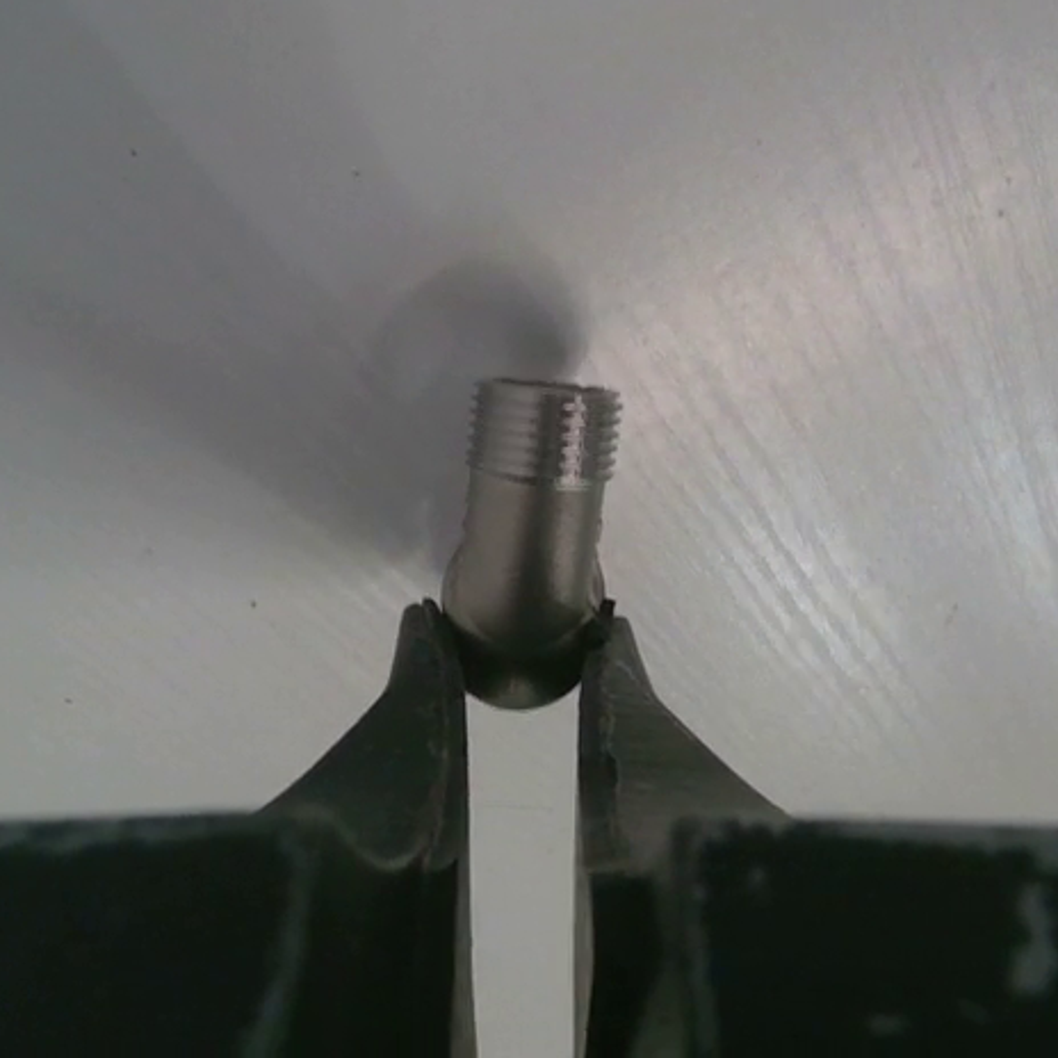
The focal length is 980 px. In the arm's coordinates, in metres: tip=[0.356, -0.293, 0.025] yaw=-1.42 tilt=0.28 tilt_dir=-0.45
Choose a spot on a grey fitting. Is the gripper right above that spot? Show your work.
Grey fitting: at (521, 578)
Where the gripper would land: (521, 576)
Gap right in the picture ≈ -0.003 m
Gap up in the picture ≈ 0.021 m
Picture right, in the arm's axes = (cos(yaw), sin(yaw)) = (cos(-1.42), sin(-1.42)) = (0.150, -0.989)
Picture up, in the arm's axes = (-sin(yaw), cos(yaw)) = (0.989, 0.150)
Move = gap right × picture right + gap up × picture up = -0.003 × (0.150, -0.989) + 0.021 × (0.989, 0.150) = (0.020, 0.006) m
Target = tip + move = (0.356, -0.293) + (0.020, 0.006) = (0.376, -0.287) m
Length of the move = √(0.020² + 0.006²) = 0.021 m
Lined up (within 0.02 m)? 0.021 ≥ 0.02, so no
